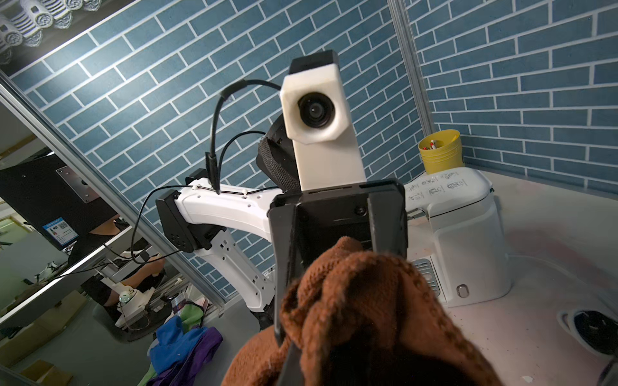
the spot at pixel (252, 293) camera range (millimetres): 492
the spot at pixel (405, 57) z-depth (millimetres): 748
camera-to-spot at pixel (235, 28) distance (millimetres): 610
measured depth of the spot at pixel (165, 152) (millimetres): 667
